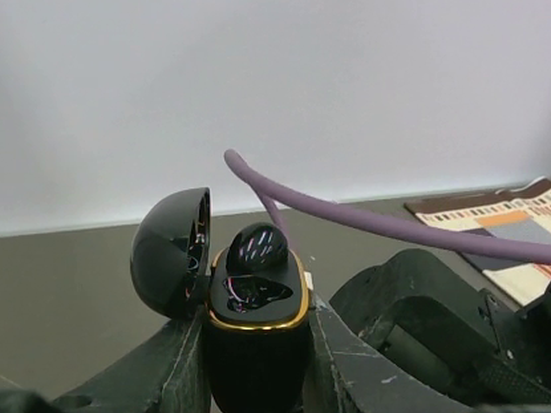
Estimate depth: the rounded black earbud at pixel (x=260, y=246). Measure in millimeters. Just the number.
132
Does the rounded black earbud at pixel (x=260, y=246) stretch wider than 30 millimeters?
No.
